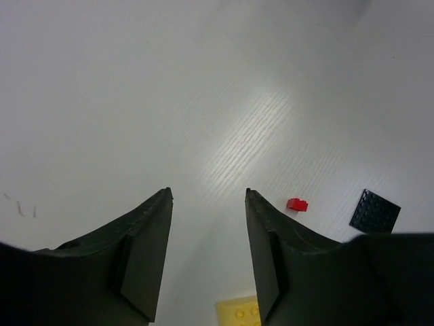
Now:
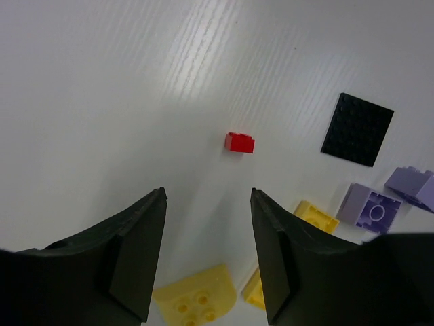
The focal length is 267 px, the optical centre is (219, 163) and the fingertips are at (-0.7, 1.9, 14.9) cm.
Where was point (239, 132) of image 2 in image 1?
[297, 200]
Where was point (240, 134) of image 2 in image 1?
[299, 199]
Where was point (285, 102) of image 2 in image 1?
[327, 187]
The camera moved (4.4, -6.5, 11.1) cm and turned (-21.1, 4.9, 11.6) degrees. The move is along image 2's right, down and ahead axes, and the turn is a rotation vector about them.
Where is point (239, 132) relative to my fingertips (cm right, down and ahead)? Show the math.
Match in image 1: (297, 200)
Lens distortion: small
With the camera's turn undone = (297, 200) rotated by (21.1, -4.9, -11.6) degrees = (270, 87)
Parallax in y = 87 - 132 = -45 px
Pixels from centre = 87 - 163 = -76 px
Depth = (focal length × move down - pixels from centre × move ahead) / parallax = (267 × (-6.5) - (-76) × 11.1) / (-45) = (-1735.5 - (-843.6)) / (-45) = -891.9 / (-45) = 19.8 cm
Right of the camera = (x - centre x) × depth / focal length = (239 - 219) × 19.8 / 267 = 1.5 cm
Down from the camera = (y - centre y) × depth / focal length = (132 - 163) × 19.8 / 267 = -2.3 cm
Offset = (right, down, depth) - fingertips = (1.5, -2.3, 19.8) - (-0.7, 1.9, 14.9) = (2.2, -4.2, 4.9) cm
Would the fingertips close on that exact spot? no
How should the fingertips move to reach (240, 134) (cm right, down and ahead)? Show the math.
Match in image 1: (299, 199)
Lens distortion: small
With the camera's turn undone = (299, 199) rotated by (21.1, -4.9, -11.6) degrees = (272, 85)
Parallax in y = 85 - 134 = -49 px
Pixels from centre = 85 - 163 = -78 px
Depth = (focal length × move down - pixels from centre × move ahead) / parallax = (267 × (-6.5) - (-78) × 11.1) / (-49) = (-1735.5 - (-865.8)) / (-49) = -869.7 / (-49) = 17.7 cm
Right of the camera = (x - centre x) × depth / focal length = (240 - 219) × 17.7 / 267 = 1.4 cm
Down from the camera = (y - centre y) × depth / focal length = (134 - 163) × 17.7 / 267 = -1.9 cm
Offset = (right, down, depth) - fingertips = (1.4, -1.9, 17.7) - (-0.7, 1.9, 14.9) = (2.1, -3.8, 2.8) cm
Would the fingertips close on that exact spot? no
